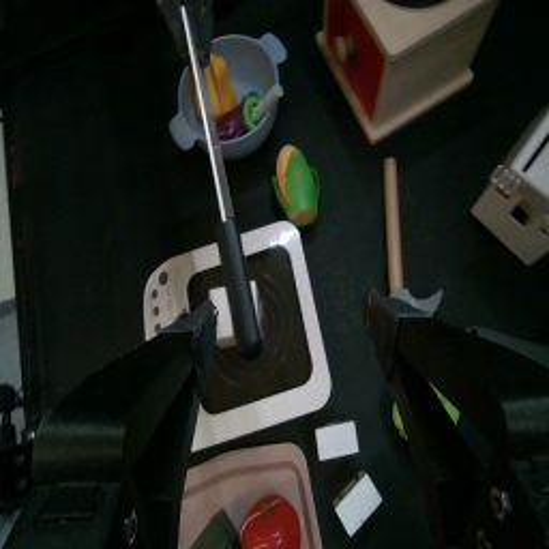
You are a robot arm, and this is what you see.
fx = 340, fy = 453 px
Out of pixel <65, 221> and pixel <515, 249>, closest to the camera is pixel <515, 249>.
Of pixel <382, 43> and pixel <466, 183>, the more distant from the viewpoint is pixel <466, 183>.
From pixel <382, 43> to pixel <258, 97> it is 14.3 centimeters.
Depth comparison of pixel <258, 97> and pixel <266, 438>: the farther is pixel <258, 97>.
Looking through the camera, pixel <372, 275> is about 36.5 centimeters away.
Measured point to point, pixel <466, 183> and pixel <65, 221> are 48.7 centimeters apart.
